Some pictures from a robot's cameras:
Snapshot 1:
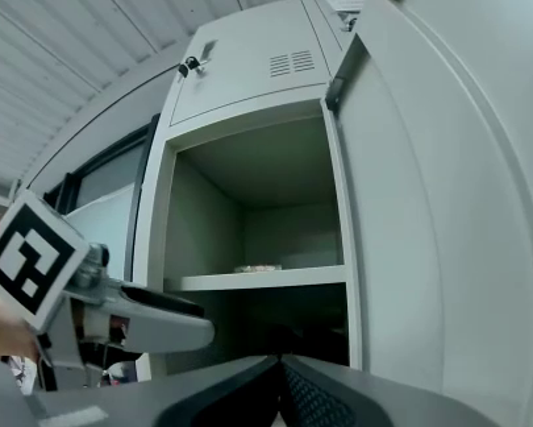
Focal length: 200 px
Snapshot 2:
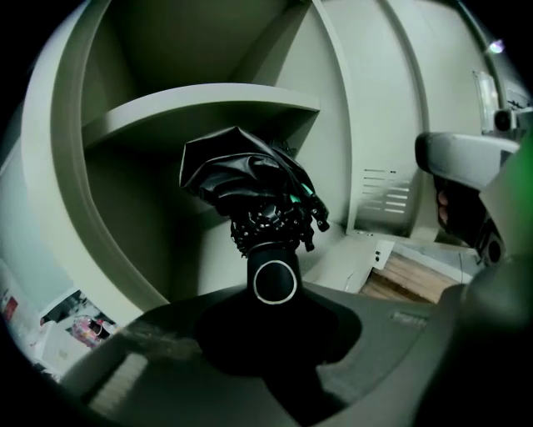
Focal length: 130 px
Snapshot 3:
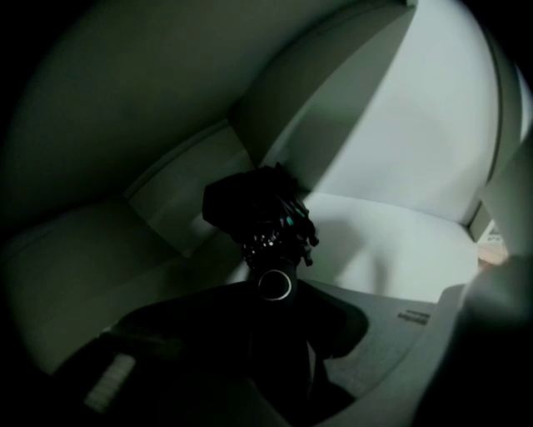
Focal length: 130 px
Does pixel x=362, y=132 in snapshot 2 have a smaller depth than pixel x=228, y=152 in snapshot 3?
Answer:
Yes
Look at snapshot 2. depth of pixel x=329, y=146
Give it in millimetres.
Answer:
167
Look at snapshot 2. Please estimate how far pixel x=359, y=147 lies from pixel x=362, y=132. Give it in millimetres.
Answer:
20
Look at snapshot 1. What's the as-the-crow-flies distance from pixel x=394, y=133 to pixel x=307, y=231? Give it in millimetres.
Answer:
447
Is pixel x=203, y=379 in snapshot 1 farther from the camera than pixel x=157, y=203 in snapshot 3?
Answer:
No
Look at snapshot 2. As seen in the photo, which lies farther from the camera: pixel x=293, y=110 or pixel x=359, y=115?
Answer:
pixel x=293, y=110
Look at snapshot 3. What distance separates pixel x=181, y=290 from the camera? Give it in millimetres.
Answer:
145
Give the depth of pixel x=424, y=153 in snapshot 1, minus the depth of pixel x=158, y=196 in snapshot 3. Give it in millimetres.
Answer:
-94
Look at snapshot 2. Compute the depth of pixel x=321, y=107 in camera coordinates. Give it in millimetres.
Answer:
141
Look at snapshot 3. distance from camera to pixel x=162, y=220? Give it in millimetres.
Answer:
197
